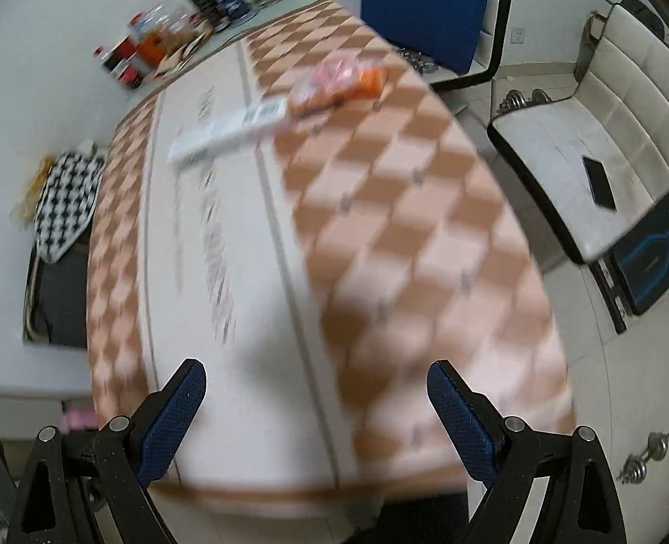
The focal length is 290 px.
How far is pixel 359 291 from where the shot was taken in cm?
27.9

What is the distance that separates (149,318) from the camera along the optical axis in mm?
351

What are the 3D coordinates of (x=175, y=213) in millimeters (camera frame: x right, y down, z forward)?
(-241, -91, 386)

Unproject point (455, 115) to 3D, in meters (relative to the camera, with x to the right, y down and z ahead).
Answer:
(0.584, -0.741, 1.140)

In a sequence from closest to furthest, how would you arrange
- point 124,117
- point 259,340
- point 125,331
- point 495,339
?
point 495,339 < point 259,340 < point 125,331 < point 124,117

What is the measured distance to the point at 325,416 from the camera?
10.06 inches

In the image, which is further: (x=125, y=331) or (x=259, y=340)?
(x=125, y=331)

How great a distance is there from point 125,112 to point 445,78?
0.978 metres

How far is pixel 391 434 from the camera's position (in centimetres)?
23.5

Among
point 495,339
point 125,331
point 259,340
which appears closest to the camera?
point 495,339

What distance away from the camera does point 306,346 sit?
27.9 centimetres

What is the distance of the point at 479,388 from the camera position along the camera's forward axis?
22.5cm

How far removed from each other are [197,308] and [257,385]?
12.5cm

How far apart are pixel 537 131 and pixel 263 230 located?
30.06 inches

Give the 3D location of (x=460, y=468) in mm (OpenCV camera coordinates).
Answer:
(123, 183, 208)

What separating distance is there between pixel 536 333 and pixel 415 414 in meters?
0.139

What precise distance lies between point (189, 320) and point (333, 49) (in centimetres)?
49.1

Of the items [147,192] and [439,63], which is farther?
[439,63]

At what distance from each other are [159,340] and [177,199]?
0.217m

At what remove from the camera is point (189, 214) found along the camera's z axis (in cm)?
37.5

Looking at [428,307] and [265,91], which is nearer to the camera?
[428,307]

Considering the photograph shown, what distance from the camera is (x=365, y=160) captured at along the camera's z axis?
31.5 centimetres

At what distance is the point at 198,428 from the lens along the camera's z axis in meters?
0.288
